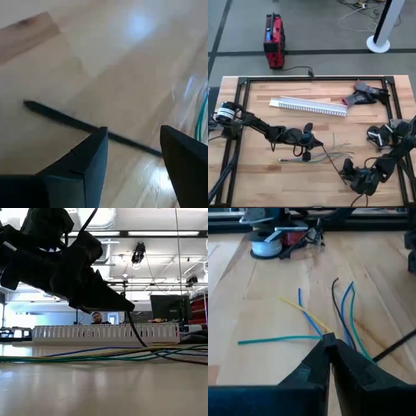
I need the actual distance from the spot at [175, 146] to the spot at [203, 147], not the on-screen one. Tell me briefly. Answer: They're about 0.012 m apart.
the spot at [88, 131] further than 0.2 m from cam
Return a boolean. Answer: false
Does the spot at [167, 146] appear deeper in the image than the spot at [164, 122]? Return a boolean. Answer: false
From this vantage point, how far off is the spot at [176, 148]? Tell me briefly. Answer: Looks like 0.080 m.
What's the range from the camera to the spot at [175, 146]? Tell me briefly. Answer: Estimated at 0.081 m.
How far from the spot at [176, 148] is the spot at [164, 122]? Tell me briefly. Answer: Around 0.079 m.
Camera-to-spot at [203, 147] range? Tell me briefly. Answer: Its depth is about 0.074 m.
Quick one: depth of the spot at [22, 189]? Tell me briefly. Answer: Estimated at 0.036 m.
